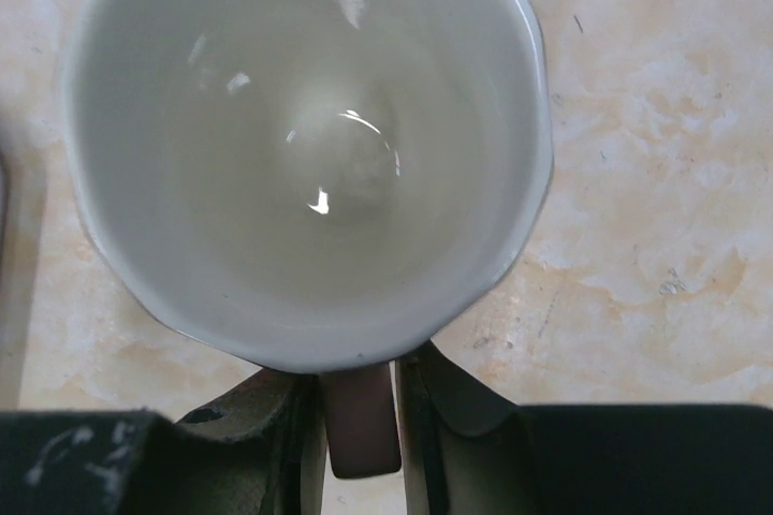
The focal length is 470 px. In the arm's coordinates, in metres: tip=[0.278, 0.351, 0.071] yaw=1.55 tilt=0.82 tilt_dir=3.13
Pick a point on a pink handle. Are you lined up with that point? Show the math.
Pink handle: pixel (362, 429)
Going straight down, the gripper lands at: (367, 324)
Offset right in the image ≈ 0.001 m
Offset up in the image ≈ -0.014 m
Image right, in the arm's axes = (cos(yaw), sin(yaw)) = (cos(1.55), sin(1.55)) = (0.021, 1.000)
Image up, in the arm's axes = (-sin(yaw), cos(yaw)) = (-1.000, 0.021)
Move = offset right × image right + offset up × image up = 0.001 × (0.021, 1.000) + (-0.014) × (-1.000, 0.021) = (0.014, 0.001) m
Target = tip + move = (0.278, 0.351) + (0.014, 0.001) = (0.292, 0.352) m
Length of the move = √(0.014² + 0.001²) = 0.014 m
Lined up (within 0.02 m)? 0.014 < 0.02, so yes
